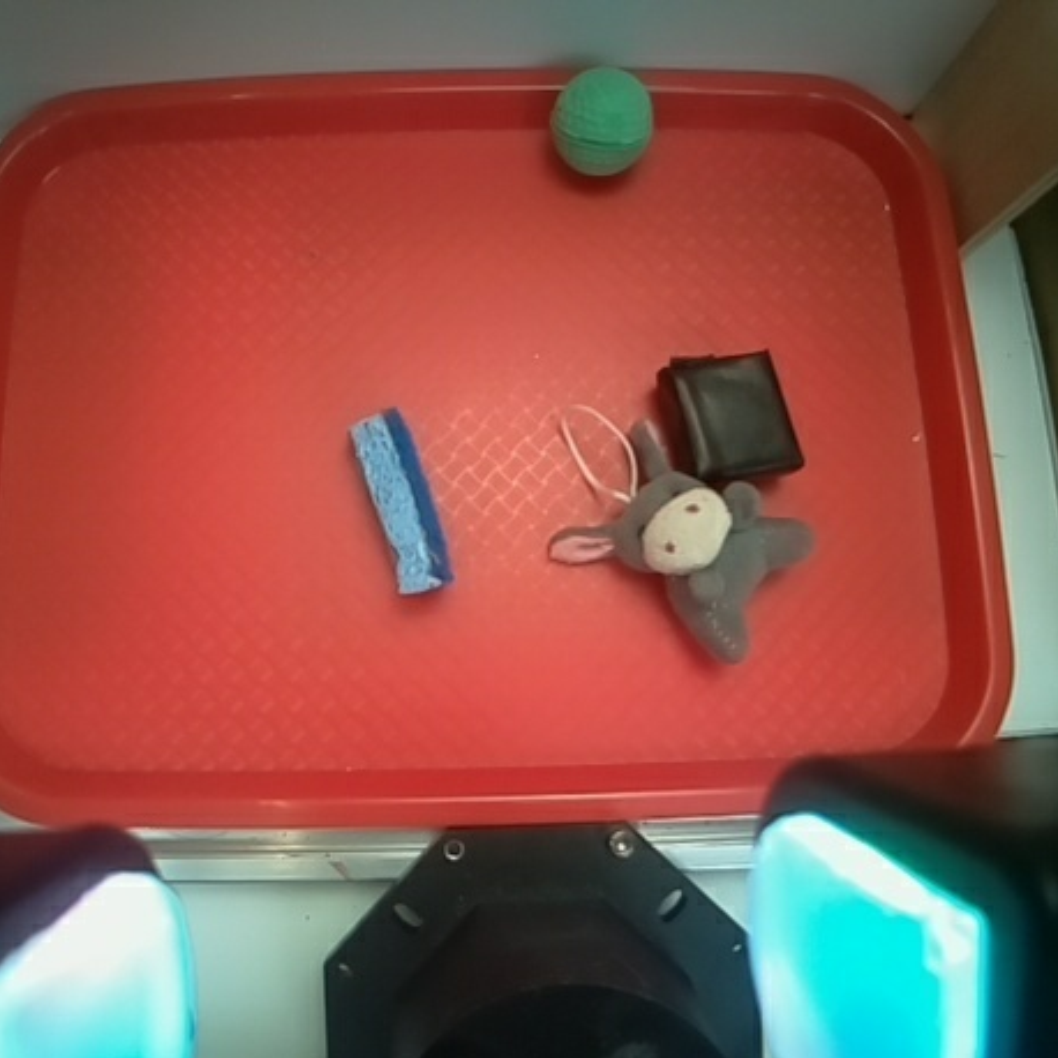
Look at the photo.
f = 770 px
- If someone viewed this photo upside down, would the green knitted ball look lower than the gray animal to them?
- Yes
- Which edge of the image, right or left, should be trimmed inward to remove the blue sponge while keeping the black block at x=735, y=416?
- Left
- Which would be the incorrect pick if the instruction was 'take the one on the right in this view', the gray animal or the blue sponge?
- The blue sponge
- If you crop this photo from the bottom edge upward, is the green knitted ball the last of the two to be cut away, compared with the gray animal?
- Yes
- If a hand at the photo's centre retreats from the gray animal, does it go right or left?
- Left
